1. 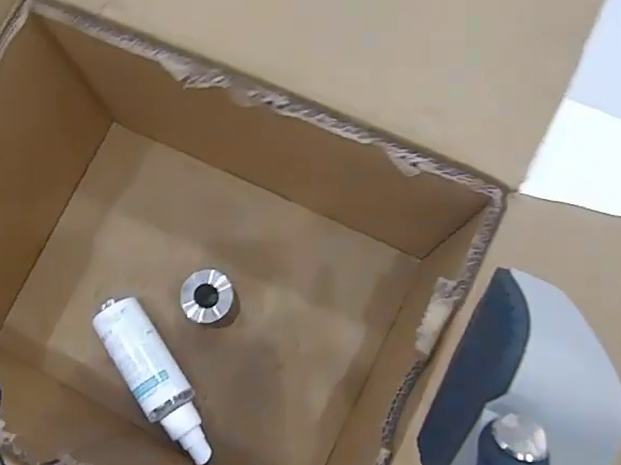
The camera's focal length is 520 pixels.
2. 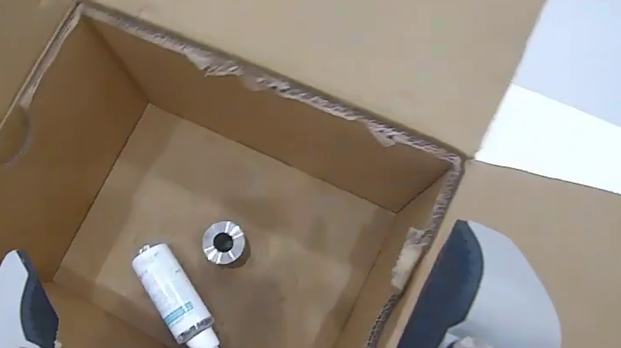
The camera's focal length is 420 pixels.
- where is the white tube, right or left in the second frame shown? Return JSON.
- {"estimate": "left"}
